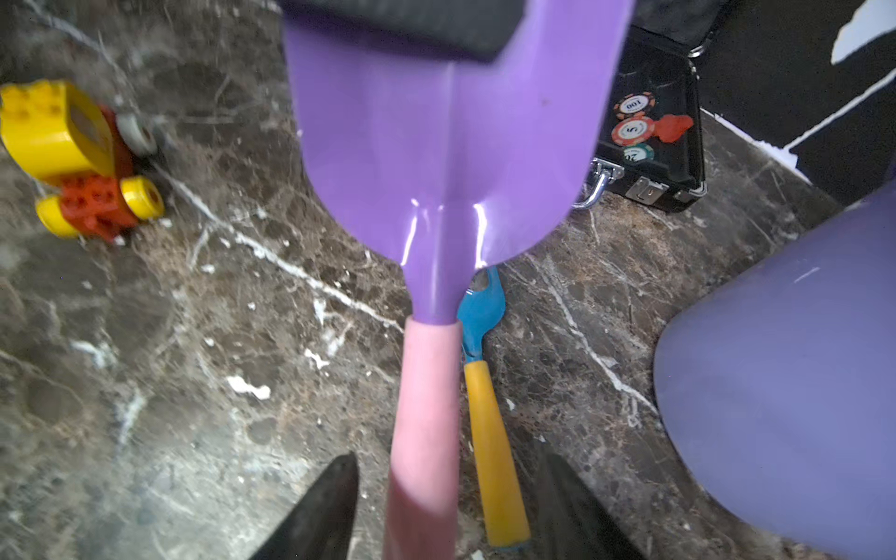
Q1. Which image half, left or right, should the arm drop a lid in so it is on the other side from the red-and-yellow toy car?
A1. Right

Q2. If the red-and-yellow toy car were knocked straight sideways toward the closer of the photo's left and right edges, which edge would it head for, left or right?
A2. Left

